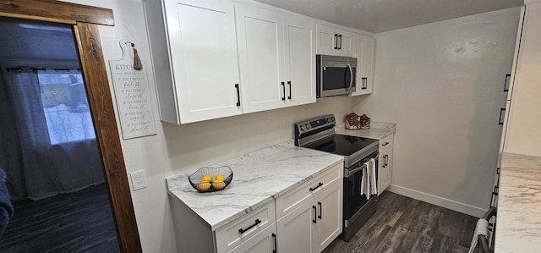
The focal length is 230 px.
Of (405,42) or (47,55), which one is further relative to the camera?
(47,55)

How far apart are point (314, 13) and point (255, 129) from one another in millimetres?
1117

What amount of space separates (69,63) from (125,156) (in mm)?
3427

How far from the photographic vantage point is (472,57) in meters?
2.32

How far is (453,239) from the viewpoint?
7.17ft

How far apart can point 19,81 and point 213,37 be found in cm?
381

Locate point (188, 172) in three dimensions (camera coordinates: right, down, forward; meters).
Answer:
(-0.60, 0.34, 1.67)

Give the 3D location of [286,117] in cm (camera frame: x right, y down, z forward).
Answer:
(17, -10, 235)

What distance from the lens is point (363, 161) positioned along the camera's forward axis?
2.20 metres

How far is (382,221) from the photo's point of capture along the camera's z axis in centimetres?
250

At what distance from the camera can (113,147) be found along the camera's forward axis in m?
1.33

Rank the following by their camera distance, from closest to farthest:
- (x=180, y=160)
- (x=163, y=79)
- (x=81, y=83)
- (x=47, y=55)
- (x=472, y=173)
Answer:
(x=163, y=79)
(x=180, y=160)
(x=472, y=173)
(x=47, y=55)
(x=81, y=83)

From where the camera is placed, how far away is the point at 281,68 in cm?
181

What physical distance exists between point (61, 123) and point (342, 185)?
4.40m

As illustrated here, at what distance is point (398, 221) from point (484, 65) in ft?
5.98

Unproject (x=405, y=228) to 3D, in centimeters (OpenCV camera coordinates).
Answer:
(141, 107, 236)

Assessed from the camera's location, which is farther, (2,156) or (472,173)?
(2,156)

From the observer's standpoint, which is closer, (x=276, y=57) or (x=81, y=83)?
(x=276, y=57)

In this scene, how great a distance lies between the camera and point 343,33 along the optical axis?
2355 millimetres

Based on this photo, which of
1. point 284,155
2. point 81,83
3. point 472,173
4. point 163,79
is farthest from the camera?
point 81,83

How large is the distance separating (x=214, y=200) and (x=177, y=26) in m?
1.00

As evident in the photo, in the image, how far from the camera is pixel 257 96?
1675 millimetres

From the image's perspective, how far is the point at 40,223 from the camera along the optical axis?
2861mm
